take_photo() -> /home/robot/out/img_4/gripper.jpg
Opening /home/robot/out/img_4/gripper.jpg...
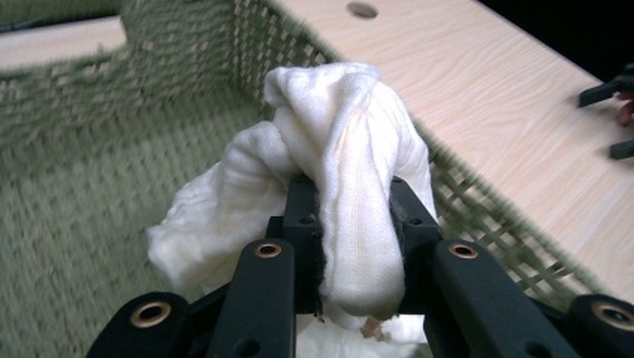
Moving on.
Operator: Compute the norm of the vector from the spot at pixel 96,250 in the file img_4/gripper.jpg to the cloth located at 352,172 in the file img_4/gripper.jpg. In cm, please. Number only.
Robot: 22.1
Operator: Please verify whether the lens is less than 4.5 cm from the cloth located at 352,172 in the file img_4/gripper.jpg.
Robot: no
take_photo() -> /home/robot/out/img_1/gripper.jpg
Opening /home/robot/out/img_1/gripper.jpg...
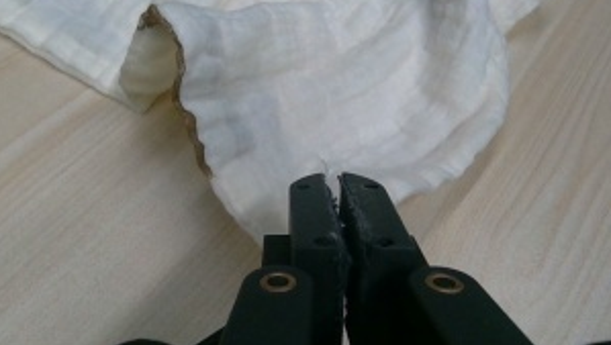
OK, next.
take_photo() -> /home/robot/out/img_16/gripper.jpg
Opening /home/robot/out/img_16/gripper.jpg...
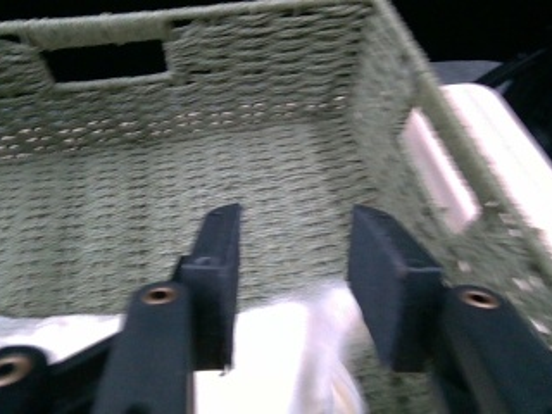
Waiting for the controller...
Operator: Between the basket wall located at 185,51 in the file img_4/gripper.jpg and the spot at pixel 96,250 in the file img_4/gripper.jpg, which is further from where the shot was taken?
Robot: basket wall located at 185,51 in the file img_4/gripper.jpg
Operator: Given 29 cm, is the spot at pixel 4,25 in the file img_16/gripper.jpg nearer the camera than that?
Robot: yes
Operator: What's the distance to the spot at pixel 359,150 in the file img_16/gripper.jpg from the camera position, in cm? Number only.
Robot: 32.6
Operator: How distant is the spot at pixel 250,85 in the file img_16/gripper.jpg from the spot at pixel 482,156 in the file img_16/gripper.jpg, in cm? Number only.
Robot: 18.1
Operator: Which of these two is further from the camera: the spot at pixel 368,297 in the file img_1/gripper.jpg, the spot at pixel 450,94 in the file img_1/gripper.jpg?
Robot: spot at pixel 450,94 in the file img_1/gripper.jpg
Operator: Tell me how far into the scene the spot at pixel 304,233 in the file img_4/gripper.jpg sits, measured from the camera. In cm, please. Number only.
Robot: 8.0
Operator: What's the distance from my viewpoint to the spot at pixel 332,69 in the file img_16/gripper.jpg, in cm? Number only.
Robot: 30.3
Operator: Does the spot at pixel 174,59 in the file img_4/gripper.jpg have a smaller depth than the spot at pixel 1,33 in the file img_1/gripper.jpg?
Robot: no
